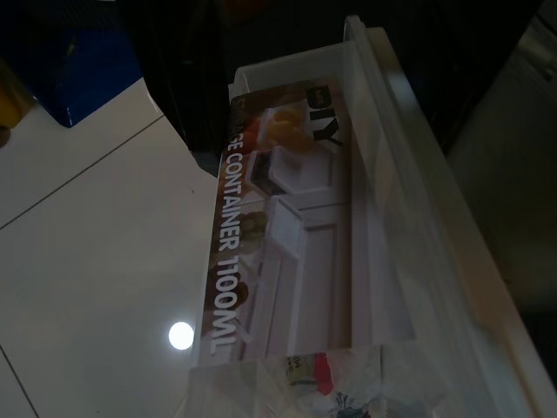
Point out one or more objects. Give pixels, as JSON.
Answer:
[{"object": "clear plastic container", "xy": [304, 235]}]

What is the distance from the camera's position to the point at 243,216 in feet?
0.27

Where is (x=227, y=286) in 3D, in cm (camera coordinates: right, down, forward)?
(-1.1, 1.7, 7.4)

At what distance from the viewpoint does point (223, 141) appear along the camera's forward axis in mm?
94

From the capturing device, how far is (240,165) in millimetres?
90

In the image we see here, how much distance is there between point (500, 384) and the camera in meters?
0.07

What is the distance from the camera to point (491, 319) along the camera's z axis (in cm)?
7.4

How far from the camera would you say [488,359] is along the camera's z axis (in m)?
0.07

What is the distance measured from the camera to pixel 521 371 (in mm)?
70

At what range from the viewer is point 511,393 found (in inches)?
2.75

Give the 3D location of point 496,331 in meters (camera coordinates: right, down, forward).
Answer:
(0.046, 0.026, 0.073)
